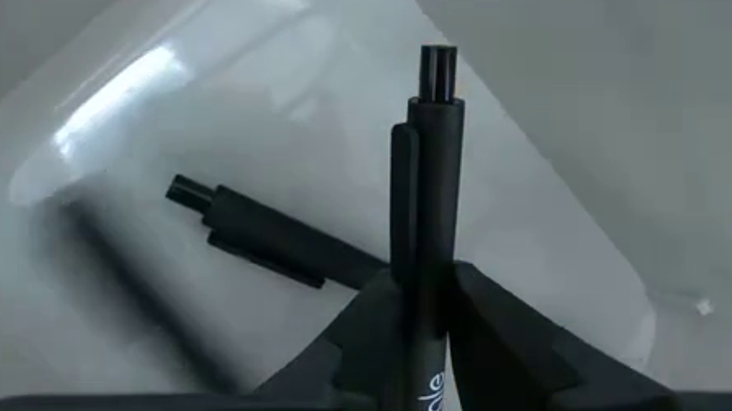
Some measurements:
- Between the black pen at <429, 177> and the spot at pixel <485, 7>, how much farther out is the latter, in centimetres?
- 2.9 cm
- Give me the depth of the spot at pixel <410, 90>. Report lengths in centimetres.
- 13.7 cm
- Give me the depth of the spot at pixel <703, 269>. Report lengths in centimetres.
- 14.1 cm
- How far into the scene is the spot at pixel <48, 315>, counting from the camera, in centimetres?
- 11.7 cm
- How far does the camera sit from the spot at pixel <375, 120>, in centimetres?
- 13.6 cm
- I want to know how far the spot at pixel <722, 274> is from the camera. Report lengths in centimetres.
- 13.6 cm
- Find the distance between the spot at pixel <166, 379> and the camera. Report lengths in centimetres.
- 12.6 cm
